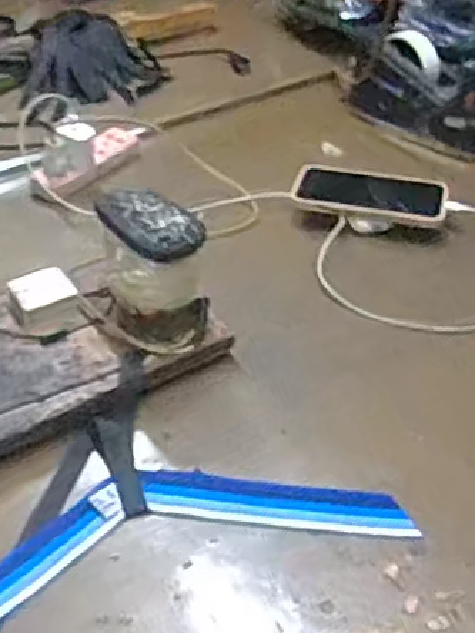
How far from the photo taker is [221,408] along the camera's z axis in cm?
63.4

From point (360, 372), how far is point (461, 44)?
604 millimetres

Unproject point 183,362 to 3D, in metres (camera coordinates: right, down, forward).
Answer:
(-0.043, 0.037, 0.640)

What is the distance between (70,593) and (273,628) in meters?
0.126

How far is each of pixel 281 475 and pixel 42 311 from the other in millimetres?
244

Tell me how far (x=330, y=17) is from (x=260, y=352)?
68.3 cm

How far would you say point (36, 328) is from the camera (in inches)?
26.04

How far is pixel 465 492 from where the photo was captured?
567mm

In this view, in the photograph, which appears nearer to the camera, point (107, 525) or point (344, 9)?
point (107, 525)

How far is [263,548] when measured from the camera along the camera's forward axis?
1.732ft

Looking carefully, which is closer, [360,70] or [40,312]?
[40,312]

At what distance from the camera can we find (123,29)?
1293 mm

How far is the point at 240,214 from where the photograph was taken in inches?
34.40

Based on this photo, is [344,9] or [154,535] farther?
[344,9]

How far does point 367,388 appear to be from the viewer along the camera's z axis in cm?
63.5

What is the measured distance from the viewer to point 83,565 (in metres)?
0.520

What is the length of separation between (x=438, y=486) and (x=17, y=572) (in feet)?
0.939

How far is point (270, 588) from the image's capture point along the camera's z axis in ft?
1.662

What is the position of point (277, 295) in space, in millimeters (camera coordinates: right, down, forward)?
(37, -20, 745)

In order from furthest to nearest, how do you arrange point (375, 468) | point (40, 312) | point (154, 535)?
1. point (40, 312)
2. point (375, 468)
3. point (154, 535)

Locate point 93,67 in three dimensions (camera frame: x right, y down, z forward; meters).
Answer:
(-0.212, -0.367, 1.147)

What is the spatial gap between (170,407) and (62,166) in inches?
15.25

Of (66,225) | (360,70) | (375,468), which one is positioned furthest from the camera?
(360,70)
